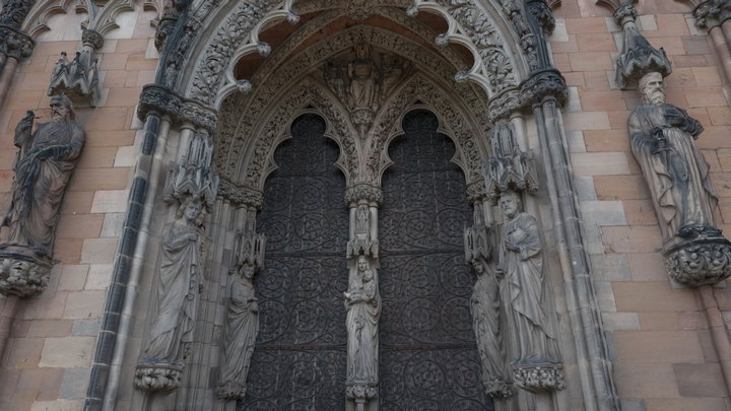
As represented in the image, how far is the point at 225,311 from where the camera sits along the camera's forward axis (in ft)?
25.3

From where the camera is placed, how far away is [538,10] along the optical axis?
7336 millimetres

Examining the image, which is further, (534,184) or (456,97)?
(456,97)

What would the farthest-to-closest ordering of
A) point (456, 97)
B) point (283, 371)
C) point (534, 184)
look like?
point (456, 97)
point (283, 371)
point (534, 184)

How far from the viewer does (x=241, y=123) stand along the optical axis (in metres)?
8.82

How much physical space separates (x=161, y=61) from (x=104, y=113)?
111 cm

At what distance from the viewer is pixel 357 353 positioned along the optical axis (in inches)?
292

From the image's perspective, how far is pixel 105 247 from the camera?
6527 millimetres

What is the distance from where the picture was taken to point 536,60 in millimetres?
6949

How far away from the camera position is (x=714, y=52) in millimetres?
7398

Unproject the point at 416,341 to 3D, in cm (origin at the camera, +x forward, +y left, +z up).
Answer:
(784, -73, -195)

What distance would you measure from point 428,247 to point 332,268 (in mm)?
1526

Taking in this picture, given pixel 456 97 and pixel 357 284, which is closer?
pixel 357 284

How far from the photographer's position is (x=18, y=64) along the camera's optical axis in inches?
319

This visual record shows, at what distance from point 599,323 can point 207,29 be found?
6264mm

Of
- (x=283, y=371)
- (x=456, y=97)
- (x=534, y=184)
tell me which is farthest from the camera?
(x=456, y=97)

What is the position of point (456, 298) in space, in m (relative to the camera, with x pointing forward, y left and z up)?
(8.05, -1.33, -1.37)

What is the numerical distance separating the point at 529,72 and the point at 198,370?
225 inches

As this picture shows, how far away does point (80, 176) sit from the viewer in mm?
7016

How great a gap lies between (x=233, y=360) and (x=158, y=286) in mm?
1879

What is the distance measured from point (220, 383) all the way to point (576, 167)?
5.30 m

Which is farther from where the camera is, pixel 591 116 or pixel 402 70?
pixel 402 70

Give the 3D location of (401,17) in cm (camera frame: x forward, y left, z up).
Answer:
(907, -60, 311)
